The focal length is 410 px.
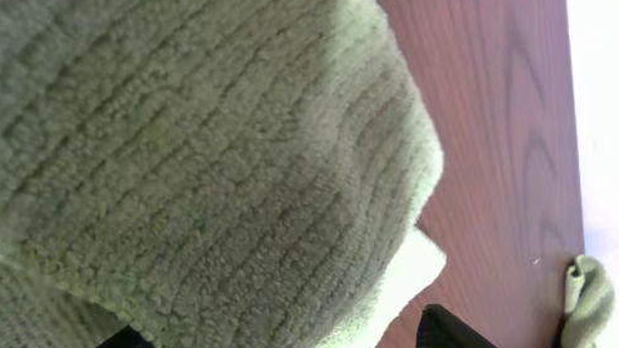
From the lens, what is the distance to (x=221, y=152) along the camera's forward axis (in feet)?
0.26

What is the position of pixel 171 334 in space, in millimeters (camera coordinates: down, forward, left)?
(31, 77, 27)

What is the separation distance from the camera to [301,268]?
0.10 meters

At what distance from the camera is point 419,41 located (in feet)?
0.57

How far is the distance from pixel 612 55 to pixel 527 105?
0.13 metres

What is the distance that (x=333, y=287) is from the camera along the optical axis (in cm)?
10.2

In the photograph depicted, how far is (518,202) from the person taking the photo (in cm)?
30.5

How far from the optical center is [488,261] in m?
0.28

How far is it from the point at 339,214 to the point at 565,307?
0.51 m

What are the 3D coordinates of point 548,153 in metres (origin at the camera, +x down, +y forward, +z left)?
(-0.017, 0.340, -0.197)

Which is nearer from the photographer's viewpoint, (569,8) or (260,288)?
(260,288)

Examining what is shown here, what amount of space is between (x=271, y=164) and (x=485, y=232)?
221mm

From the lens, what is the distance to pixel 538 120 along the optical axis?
307 mm

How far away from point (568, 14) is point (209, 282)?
1.174 feet

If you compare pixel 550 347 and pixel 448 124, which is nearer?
pixel 448 124

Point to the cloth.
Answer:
(169, 143)

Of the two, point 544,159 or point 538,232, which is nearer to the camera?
point 544,159

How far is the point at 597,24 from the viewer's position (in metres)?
0.33
